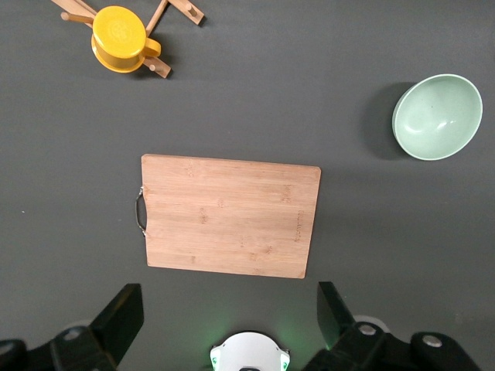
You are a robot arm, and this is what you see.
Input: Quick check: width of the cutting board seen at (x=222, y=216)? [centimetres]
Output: 32.6
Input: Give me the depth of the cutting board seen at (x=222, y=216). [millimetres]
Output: 583
